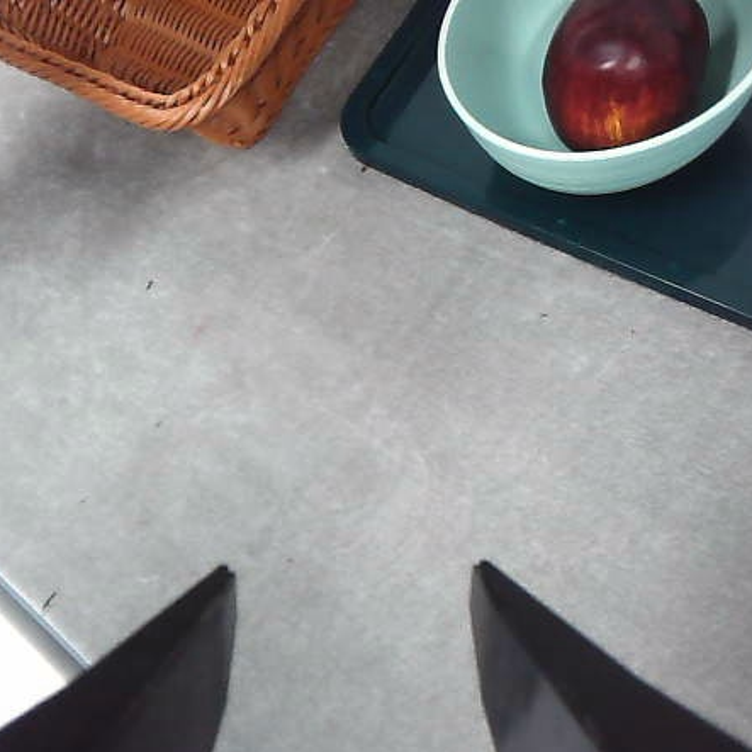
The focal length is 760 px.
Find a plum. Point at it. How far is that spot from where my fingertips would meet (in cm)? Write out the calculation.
Where the fingertips would meet: pixel (355, 589), depth ~ 12.3 cm
Plum: pixel (623, 68), depth ~ 27.1 cm
Ahead = object depth - fingertip depth = 27.1 - 12.3 = 14.8 cm
Right of the fingertips ~ 9.6 cm
Down from the fingertips ~ -14.8 cm
Distance = sqrt(ahead**2 + right**2 + down**2) = sqrt(14.8**2 + 9.6**2 + (-14.8)**2) = 23.0 cm
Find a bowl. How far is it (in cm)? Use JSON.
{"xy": [506, 85], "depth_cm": 32.5}
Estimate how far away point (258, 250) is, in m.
0.369
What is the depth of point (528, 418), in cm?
29.7
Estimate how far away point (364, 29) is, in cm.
39.2
